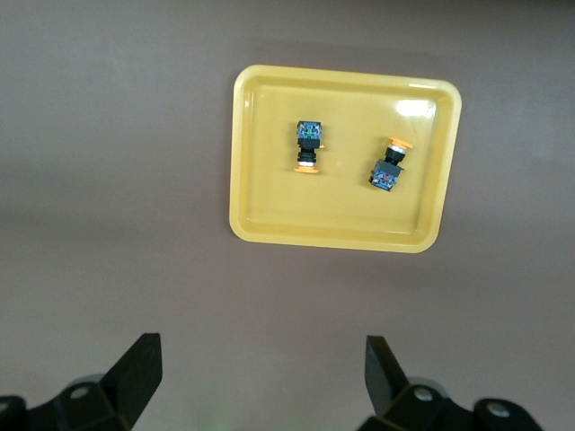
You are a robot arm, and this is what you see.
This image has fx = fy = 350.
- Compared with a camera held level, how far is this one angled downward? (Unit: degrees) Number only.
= 77
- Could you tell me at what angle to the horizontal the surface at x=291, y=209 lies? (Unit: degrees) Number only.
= 0
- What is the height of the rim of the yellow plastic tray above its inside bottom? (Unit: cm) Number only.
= 2.4
